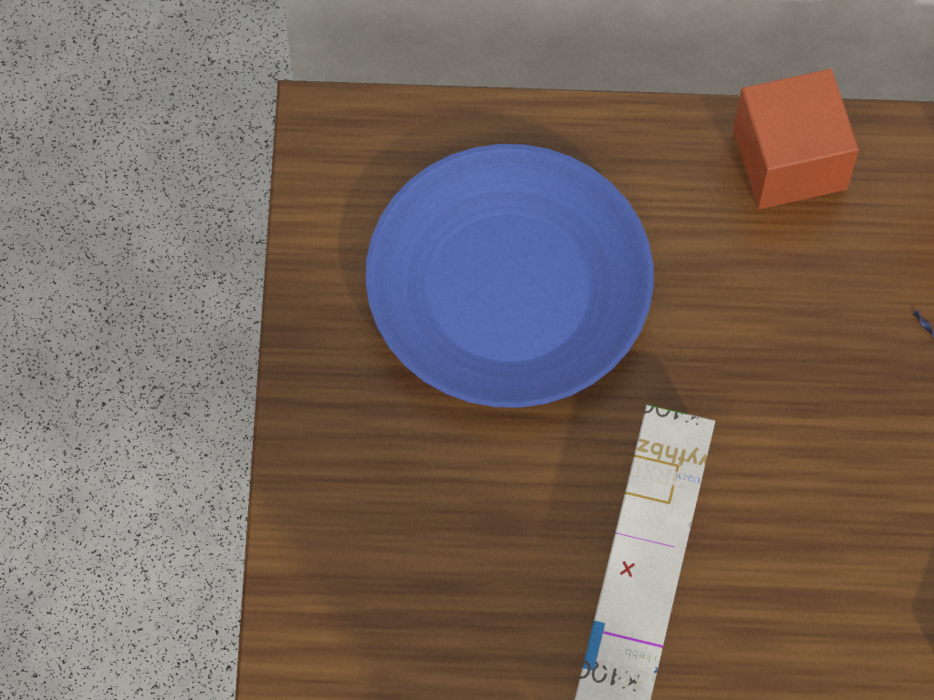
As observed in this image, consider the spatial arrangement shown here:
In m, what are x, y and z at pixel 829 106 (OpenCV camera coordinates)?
(0.205, -0.138, 1.574)

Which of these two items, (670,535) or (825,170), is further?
(825,170)

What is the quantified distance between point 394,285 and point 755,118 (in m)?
0.225

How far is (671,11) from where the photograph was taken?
1783 mm

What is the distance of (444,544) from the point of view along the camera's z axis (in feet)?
5.022

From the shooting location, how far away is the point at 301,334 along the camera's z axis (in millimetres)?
1578

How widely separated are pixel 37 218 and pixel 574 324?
1004 mm

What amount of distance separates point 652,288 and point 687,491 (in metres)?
0.132

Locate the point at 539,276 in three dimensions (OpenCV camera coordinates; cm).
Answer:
(4.1, -4.2, 158.7)

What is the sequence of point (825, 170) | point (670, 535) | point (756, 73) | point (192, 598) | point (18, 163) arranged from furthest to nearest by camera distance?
point (18, 163), point (192, 598), point (756, 73), point (825, 170), point (670, 535)

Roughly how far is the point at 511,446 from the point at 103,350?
3.074 feet

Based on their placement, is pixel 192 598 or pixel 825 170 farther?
pixel 192 598

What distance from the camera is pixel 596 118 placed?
64.18 inches

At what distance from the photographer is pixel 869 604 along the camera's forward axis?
1518 millimetres

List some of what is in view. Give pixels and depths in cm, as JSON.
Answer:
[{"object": "plate", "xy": [509, 275], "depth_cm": 158.8}]

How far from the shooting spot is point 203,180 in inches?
97.85

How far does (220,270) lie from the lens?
8.046 ft

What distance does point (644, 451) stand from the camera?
1.502m
